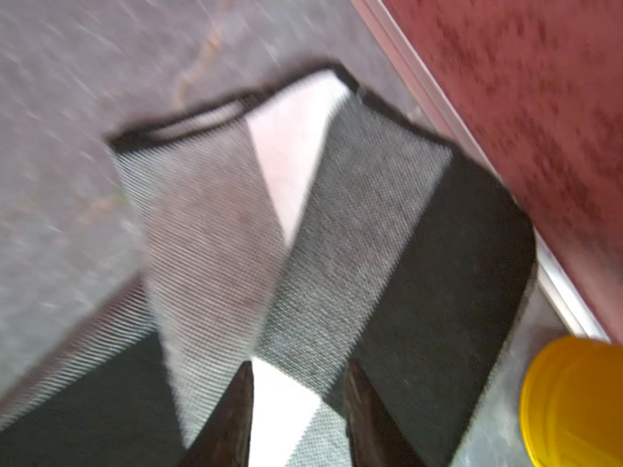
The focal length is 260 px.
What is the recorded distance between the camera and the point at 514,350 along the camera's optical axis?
17.7 centimetres

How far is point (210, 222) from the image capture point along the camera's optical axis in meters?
0.16

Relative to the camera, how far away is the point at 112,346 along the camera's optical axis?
0.468 feet

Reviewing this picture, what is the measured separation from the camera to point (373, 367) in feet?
0.53

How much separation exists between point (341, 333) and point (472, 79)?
8.13 inches

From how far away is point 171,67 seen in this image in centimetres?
16.5

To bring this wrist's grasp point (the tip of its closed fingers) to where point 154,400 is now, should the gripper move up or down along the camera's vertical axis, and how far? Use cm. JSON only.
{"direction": "down", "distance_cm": 3.8}

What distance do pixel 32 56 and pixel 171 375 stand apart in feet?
0.67

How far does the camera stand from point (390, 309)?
0.17 meters

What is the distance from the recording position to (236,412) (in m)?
0.07

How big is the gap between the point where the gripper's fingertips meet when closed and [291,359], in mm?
64

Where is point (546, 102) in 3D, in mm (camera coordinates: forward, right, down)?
(180, 152, -80)

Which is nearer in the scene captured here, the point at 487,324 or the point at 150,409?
the point at 150,409

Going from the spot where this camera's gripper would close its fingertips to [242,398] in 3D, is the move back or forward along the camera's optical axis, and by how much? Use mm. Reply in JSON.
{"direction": "back", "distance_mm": 19}

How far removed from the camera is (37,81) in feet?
0.50

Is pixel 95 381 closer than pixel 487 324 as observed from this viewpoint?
Yes

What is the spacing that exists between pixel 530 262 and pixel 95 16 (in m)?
0.33

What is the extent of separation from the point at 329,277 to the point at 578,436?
5.60 inches

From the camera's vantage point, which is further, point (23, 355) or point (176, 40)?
point (176, 40)

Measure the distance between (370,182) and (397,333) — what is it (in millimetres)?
91

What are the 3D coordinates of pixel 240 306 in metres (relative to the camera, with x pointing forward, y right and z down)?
(0.155, -0.043, 0.040)

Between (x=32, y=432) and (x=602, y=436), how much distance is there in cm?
28.7

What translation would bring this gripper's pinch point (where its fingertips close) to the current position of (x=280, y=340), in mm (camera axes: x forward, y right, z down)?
(61, -13, 10)

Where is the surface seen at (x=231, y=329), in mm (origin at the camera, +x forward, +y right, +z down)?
(153, -48, 53)

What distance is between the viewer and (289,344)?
0.515ft
